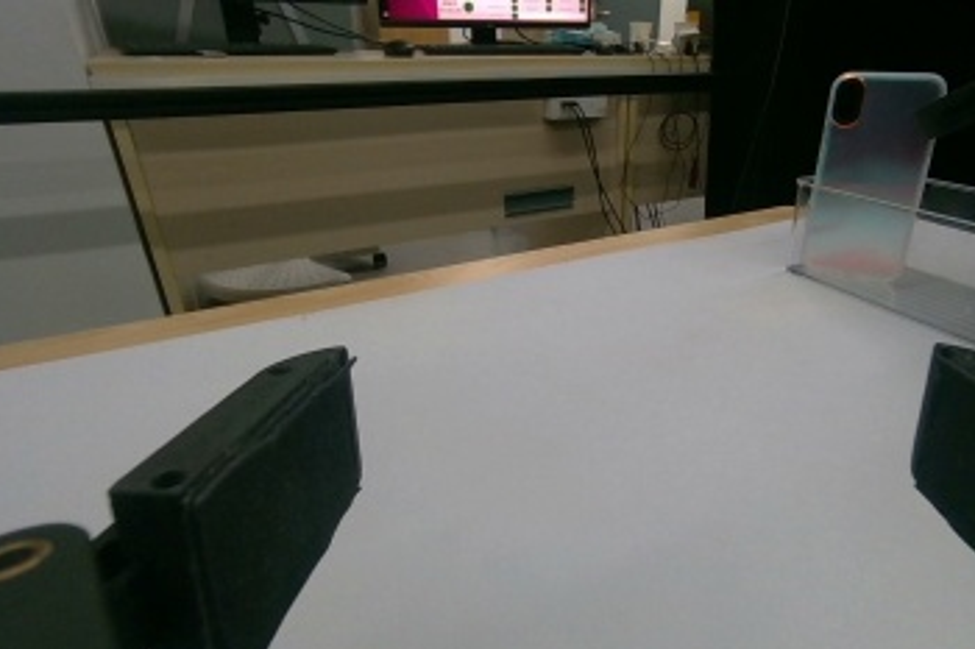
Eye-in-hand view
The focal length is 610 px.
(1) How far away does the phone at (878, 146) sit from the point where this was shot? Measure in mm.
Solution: Its depth is about 430 mm.
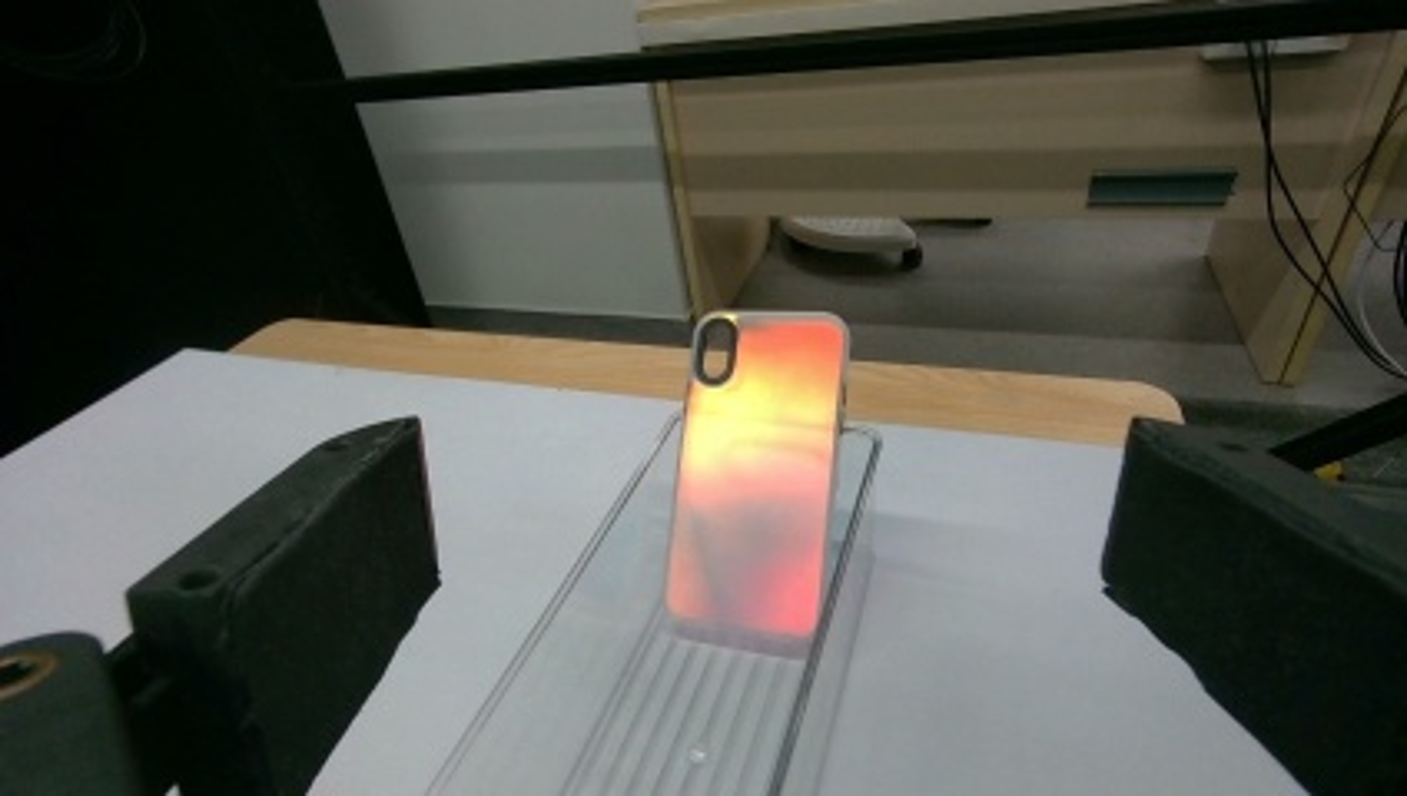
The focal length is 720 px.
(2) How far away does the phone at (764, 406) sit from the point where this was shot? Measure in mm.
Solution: Its depth is about 325 mm.
